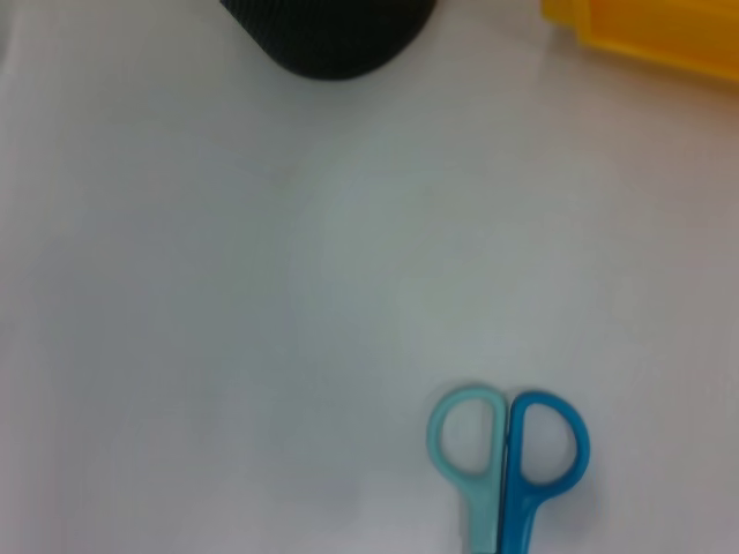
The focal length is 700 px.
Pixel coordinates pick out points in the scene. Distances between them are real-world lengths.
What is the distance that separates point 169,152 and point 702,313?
20.6cm

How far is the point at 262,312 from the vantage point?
0.263 metres

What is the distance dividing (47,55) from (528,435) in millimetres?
252

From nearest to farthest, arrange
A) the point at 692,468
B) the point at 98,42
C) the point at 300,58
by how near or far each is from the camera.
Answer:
the point at 692,468 < the point at 300,58 < the point at 98,42

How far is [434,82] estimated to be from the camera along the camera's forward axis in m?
0.260

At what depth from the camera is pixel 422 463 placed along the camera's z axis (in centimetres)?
24.1

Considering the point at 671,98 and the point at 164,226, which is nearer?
the point at 671,98

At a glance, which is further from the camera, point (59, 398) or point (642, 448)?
point (59, 398)

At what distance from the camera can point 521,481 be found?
22.9cm

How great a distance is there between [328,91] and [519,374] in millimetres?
128

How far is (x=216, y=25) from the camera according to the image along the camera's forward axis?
285 millimetres

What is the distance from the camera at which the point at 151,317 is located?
274mm

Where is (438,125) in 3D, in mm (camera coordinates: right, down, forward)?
(22, -56, 257)

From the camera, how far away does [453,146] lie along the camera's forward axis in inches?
10.02

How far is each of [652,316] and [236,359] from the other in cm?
14.8

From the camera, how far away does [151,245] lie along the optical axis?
0.278 meters

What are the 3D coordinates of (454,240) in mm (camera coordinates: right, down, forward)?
(28, -14, 249)

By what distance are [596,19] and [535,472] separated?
5.67 inches

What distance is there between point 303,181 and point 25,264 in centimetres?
12.3

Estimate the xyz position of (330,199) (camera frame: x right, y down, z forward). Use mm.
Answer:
(-17, -30, 263)

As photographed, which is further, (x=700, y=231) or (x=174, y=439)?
(x=174, y=439)

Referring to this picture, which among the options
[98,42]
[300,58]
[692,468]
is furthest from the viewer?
[98,42]

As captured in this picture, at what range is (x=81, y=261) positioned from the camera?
0.934ft
